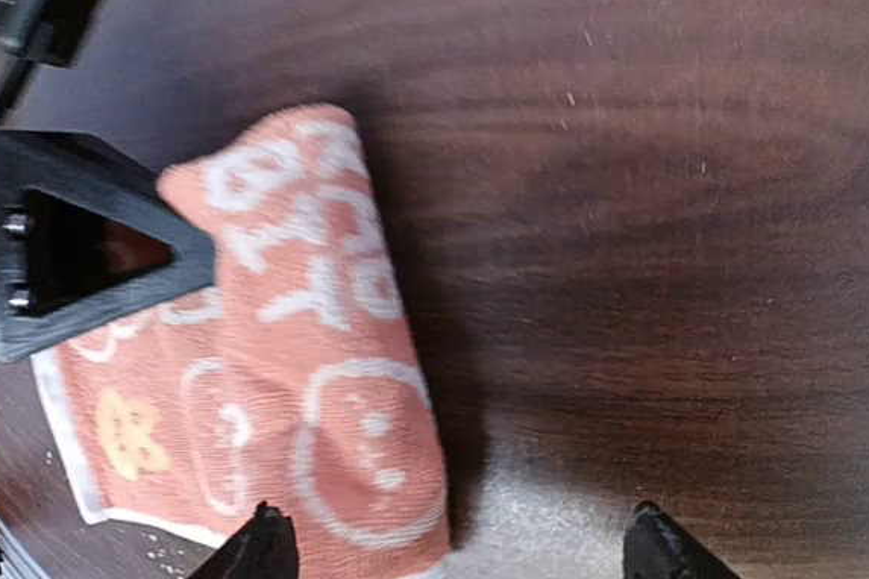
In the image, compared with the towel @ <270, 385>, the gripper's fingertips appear lower.
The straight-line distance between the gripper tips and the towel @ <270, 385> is 6.4 cm.
